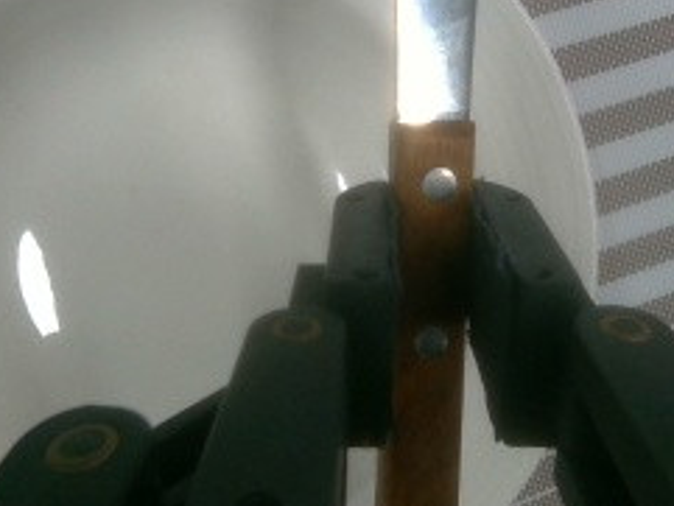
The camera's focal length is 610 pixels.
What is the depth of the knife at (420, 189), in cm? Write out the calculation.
True size: about 1.1 cm
Endpoints: (392, 188), (470, 191)
Size in the image = sqrt((470 - 392)^2 + (191 - 188)^2) = 78 px
Distance = focal length * true size / size in the image = 610 * 1.1 / 78 = 8.6 cm
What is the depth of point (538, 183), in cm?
16.7
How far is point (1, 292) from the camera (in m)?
0.160
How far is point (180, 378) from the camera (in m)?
0.175
